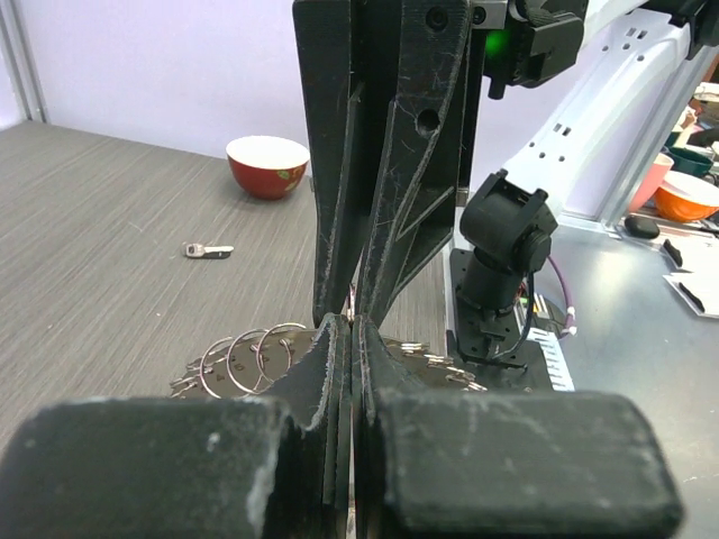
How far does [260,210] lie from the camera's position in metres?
0.61

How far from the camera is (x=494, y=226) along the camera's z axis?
424mm

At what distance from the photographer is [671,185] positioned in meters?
0.80

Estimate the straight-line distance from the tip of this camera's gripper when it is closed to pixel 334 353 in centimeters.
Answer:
4.2

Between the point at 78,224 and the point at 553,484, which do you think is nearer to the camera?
the point at 553,484

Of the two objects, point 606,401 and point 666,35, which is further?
point 666,35

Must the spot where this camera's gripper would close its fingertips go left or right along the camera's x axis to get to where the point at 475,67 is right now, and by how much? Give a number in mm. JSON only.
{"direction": "right", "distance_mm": 49}

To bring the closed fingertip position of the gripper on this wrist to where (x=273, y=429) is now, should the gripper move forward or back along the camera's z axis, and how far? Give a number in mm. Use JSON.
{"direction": "back", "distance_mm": 114}

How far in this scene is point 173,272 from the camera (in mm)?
481

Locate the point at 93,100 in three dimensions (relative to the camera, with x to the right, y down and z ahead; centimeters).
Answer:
(-45.1, -29.0, 73.8)

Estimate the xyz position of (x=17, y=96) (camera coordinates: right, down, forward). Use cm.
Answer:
(-57.8, -29.7, 73.6)

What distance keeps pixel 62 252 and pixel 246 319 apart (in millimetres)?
227

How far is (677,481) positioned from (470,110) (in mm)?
374

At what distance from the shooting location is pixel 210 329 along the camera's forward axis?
0.42m

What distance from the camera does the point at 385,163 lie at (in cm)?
15.7

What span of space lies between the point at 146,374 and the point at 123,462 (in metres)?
0.38

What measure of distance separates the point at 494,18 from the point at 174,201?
0.53 metres

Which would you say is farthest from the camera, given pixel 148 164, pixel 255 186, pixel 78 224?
pixel 148 164

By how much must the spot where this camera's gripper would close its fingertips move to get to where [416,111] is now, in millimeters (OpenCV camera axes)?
(23, -74, 5)

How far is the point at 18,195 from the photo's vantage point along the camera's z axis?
0.55m

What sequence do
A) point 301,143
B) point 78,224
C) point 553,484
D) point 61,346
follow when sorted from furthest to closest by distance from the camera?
1. point 301,143
2. point 78,224
3. point 61,346
4. point 553,484

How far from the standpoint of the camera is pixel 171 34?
661 mm

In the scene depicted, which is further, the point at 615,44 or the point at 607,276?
the point at 607,276

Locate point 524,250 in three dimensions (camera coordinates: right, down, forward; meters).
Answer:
(0.156, -0.020, 0.419)

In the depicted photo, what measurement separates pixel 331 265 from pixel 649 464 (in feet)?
0.43

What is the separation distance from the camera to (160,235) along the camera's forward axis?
532 mm

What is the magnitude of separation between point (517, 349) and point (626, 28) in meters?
0.32
